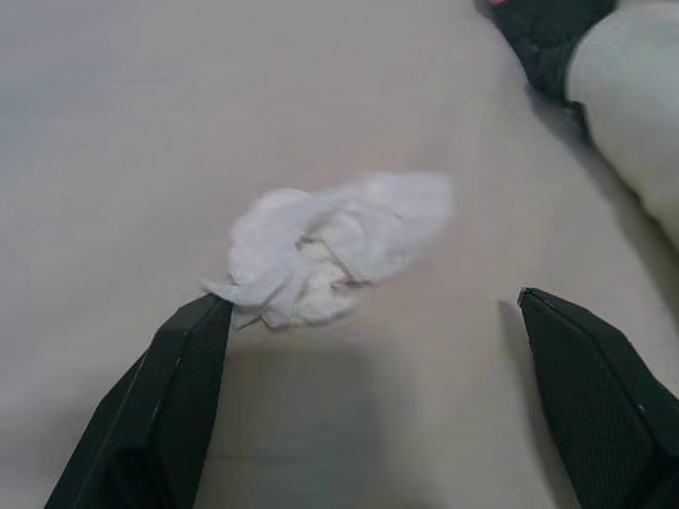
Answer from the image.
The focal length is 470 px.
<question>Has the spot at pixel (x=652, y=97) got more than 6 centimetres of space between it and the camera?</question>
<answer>Yep</answer>
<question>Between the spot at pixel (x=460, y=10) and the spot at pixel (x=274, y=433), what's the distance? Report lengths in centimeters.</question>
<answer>19.3</answer>
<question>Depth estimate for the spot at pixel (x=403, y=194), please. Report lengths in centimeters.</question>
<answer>12.8</answer>
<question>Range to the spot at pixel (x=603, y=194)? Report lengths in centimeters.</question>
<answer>13.4</answer>
